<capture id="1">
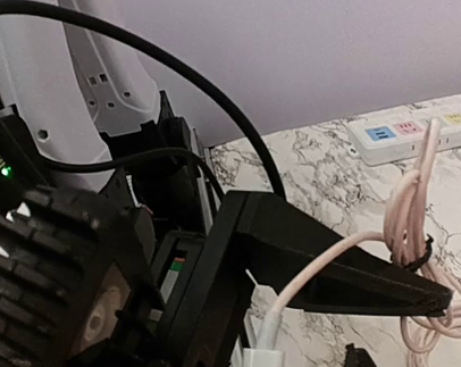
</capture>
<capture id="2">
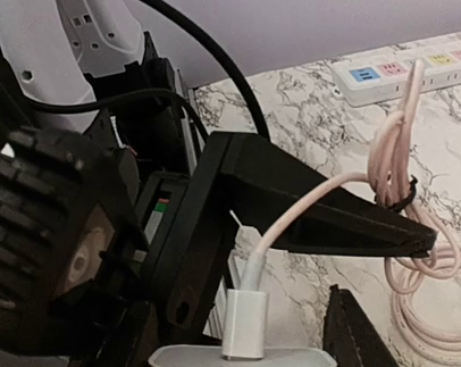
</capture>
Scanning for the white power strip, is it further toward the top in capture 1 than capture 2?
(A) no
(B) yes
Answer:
A
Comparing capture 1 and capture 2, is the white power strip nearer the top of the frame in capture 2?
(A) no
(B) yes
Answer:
B
